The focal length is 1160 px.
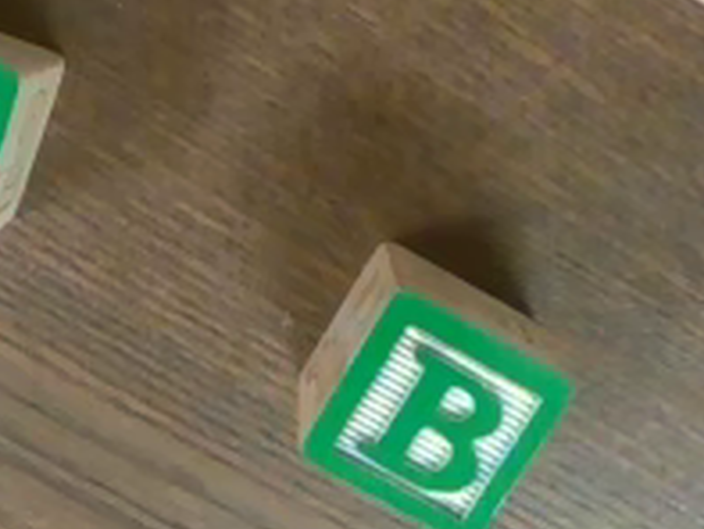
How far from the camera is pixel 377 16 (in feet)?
0.61

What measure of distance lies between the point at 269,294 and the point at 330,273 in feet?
0.04

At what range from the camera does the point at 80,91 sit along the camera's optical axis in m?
0.19

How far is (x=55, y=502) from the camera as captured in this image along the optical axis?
0.21 metres

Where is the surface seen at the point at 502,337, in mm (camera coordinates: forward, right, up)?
(174, 21, -10)

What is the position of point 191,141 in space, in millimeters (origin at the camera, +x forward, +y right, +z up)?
(191, -27, 21)

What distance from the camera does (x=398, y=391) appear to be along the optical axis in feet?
0.56

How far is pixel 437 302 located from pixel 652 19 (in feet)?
0.20

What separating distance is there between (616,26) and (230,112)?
64 millimetres

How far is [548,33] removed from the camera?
0.619ft

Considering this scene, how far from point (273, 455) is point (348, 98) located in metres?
0.06

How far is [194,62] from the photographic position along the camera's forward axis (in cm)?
18.8

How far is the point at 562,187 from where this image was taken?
195 mm

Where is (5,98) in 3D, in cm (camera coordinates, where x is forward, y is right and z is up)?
(15.8, -4.9, 2.3)

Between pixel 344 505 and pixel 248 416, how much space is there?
23 mm

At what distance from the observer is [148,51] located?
0.615 feet

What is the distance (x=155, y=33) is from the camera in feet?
0.61
